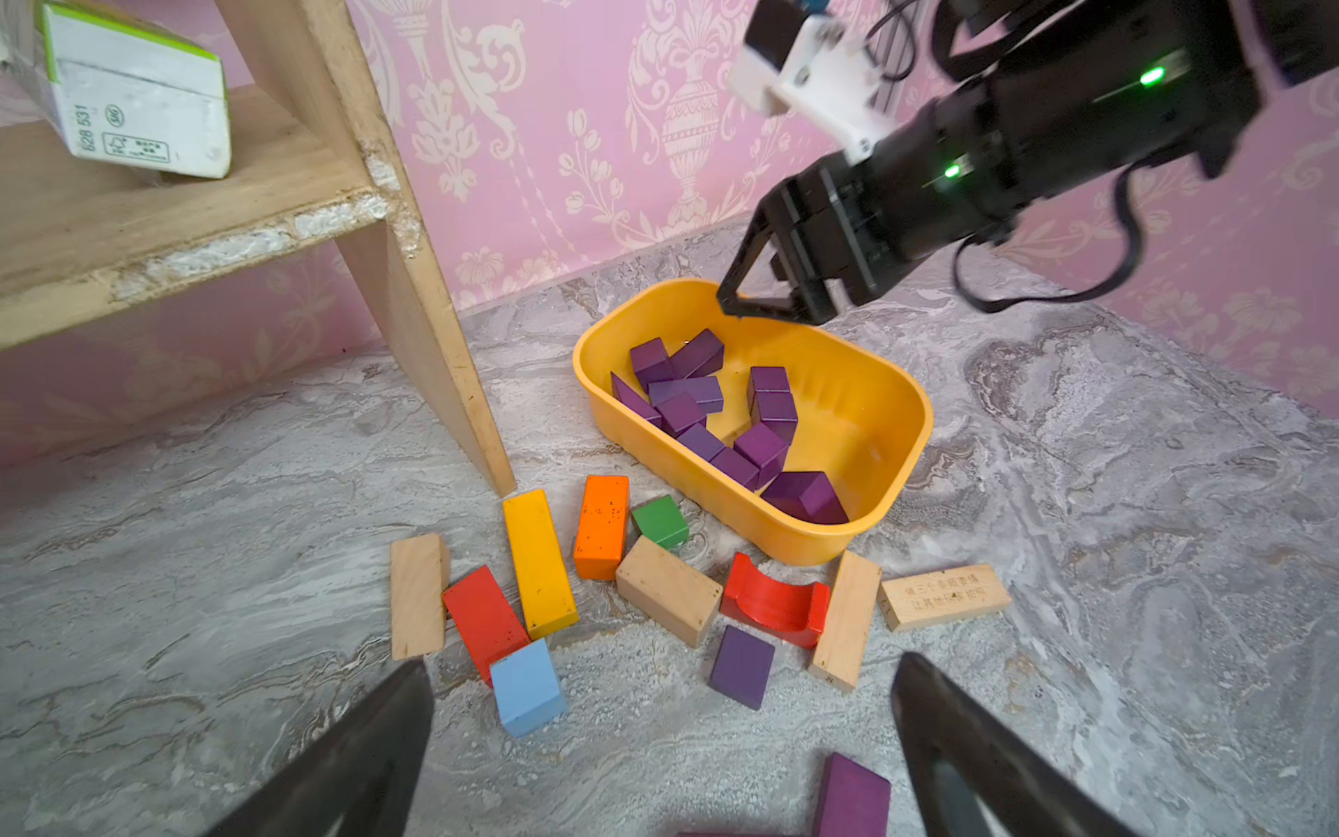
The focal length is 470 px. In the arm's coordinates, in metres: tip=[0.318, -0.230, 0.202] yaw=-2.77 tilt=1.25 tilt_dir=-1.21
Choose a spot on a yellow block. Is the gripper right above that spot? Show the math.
Yellow block: at (537, 556)
Spot straight below the gripper: (655, 812)
Offset right in the image ≈ -0.077 m
Offset up in the image ≈ 0.120 m
Image right, in the arm's axes = (cos(yaw), sin(yaw)) = (cos(-2.77), sin(-2.77)) = (-0.932, -0.363)
Image up, in the arm's axes = (-sin(yaw), cos(yaw)) = (0.363, -0.932)
Move = offset right · image right + offset up · image up = -0.077 · (-0.932, -0.363) + 0.120 · (0.363, -0.932) = (0.115, -0.084) m
Goal = tip + move = (0.318, -0.230) + (0.115, -0.084) = (0.433, -0.314) m
Length of the move = √(0.115² + (-0.084)²) = 0.142 m
Lined up (within 0.02 m)? 0.142 ≥ 0.02, so no
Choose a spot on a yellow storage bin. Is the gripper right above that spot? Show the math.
Yellow storage bin: at (867, 416)
Spot straight below the gripper: (655, 812)
Offset right in the image ≈ 0.166 m
Offset up in the image ≈ 0.228 m
Image right, in the arm's axes = (cos(yaw), sin(yaw)) = (cos(-2.77), sin(-2.77)) = (-0.932, -0.363)
Image up, in the arm's axes = (-sin(yaw), cos(yaw)) = (0.363, -0.932)
Move = offset right · image right + offset up · image up = 0.166 · (-0.932, -0.363) + 0.228 · (0.363, -0.932) = (-0.072, -0.273) m
Goal = tip + move = (0.318, -0.230) + (-0.072, -0.273) = (0.246, -0.503) m
Length of the move = √((-0.072)² + (-0.273)²) = 0.282 m
Lined up (within 0.02 m)? 0.282 ≥ 0.02, so no
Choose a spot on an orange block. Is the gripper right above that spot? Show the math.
Orange block: at (597, 553)
Spot straight below the gripper: (655, 812)
Offset right in the image ≈ -0.037 m
Offset up in the image ≈ 0.114 m
Image right, in the arm's axes = (cos(yaw), sin(yaw)) = (cos(-2.77), sin(-2.77)) = (-0.932, -0.363)
Image up, in the arm's axes = (-sin(yaw), cos(yaw)) = (0.363, -0.932)
Move = offset right · image right + offset up · image up = -0.037 · (-0.932, -0.363) + 0.114 · (0.363, -0.932) = (0.076, -0.093) m
Goal = tip + move = (0.318, -0.230) + (0.076, -0.093) = (0.394, -0.323) m
Length of the move = √(0.076² + (-0.093)²) = 0.120 m
Lined up (within 0.02 m)? 0.120 ≥ 0.02, so no
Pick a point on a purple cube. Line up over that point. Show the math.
Purple cube: at (699, 358)
Spot straight below the gripper: (655, 812)
Offset right in the image ≈ 0.037 m
Offset up in the image ≈ 0.294 m
Image right, in the arm's axes = (cos(yaw), sin(yaw)) = (cos(-2.77), sin(-2.77)) = (-0.932, -0.363)
Image up, in the arm's axes = (-sin(yaw), cos(yaw)) = (0.363, -0.932)
Move = offset right · image right + offset up · image up = 0.037 · (-0.932, -0.363) + 0.294 · (0.363, -0.932) = (0.072, -0.287) m
Goal = tip + move = (0.318, -0.230) + (0.072, -0.287) = (0.390, -0.517) m
Length of the move = √(0.072² + (-0.287)²) = 0.296 m
Lined up before moving (within 0.02 m)? 0.296 ≥ 0.02, so no
